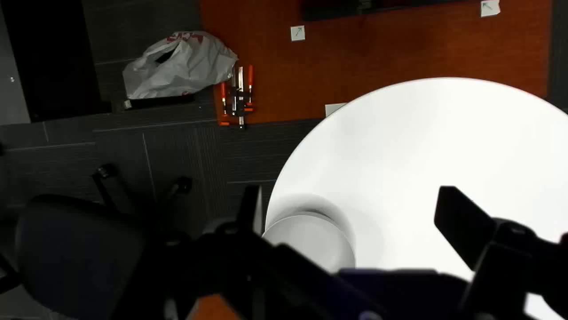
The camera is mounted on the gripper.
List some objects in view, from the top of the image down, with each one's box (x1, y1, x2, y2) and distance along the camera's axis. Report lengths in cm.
- white plastic bag: [123, 31, 238, 99]; 105.0 cm
- black office chair: [0, 165, 191, 320]; 106.7 cm
- white bowl: [263, 212, 355, 273]; 59.9 cm

